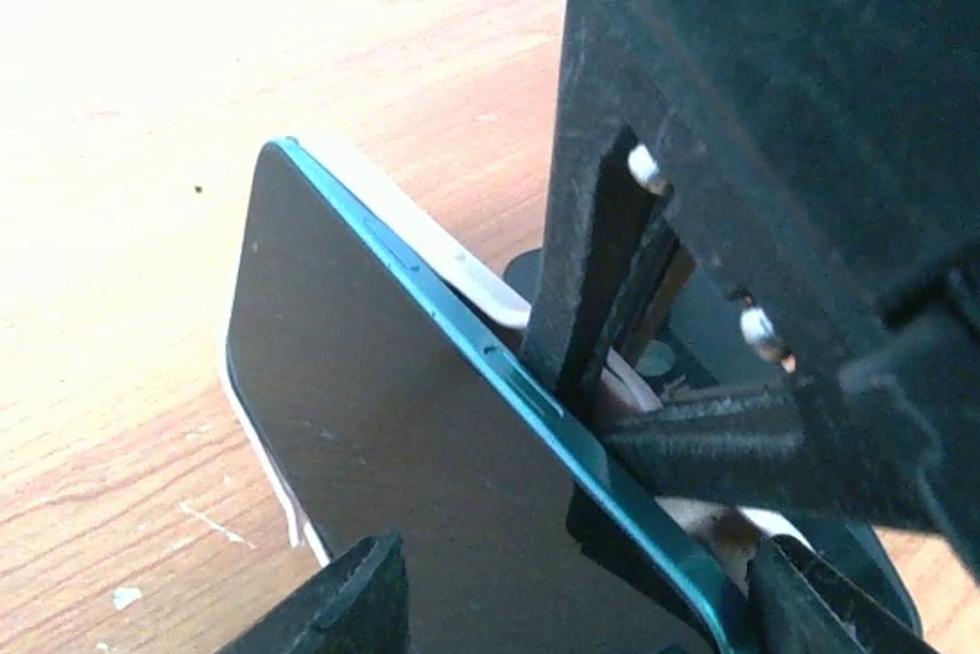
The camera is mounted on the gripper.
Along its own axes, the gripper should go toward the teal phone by 0.034 m left and 0.003 m up.
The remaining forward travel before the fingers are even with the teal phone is 0.038 m.
